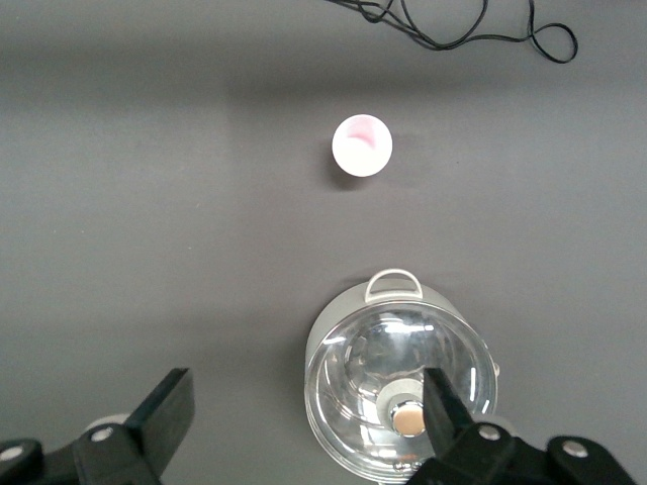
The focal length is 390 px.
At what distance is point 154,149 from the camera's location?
576 mm

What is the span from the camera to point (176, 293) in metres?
0.60

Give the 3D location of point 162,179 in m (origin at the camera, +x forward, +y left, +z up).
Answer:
(0.581, 0.245, 0.097)

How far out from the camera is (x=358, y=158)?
1.875 feet

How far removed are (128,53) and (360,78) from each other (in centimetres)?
33.7

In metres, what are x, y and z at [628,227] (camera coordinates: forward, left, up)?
(0.594, -0.463, 0.025)

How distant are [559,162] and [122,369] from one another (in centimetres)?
74.6

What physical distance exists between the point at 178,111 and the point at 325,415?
47.2 cm

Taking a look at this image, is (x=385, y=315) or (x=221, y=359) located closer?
(x=385, y=315)

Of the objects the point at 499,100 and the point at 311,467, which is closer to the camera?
the point at 499,100

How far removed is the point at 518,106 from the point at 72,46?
654 mm

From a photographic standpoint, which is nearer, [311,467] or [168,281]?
[168,281]

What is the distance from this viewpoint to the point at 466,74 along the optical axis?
1.862 feet

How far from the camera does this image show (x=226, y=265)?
0.60 metres

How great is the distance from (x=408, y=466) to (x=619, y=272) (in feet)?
1.44

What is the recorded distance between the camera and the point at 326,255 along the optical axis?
0.60m

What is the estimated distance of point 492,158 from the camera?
582 mm

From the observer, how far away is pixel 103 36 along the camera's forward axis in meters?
0.56

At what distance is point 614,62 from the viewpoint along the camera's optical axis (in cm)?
56.6

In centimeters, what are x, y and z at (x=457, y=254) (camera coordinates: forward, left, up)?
(59.8, -20.0, -1.5)

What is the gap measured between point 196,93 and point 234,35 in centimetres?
9.8
